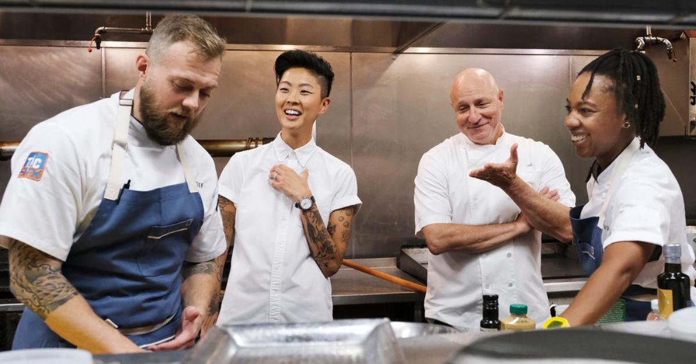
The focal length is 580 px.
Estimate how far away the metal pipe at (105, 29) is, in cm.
279.7
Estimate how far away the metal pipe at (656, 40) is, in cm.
325.2
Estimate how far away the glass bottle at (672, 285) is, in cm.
121.7
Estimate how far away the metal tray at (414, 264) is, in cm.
324.8
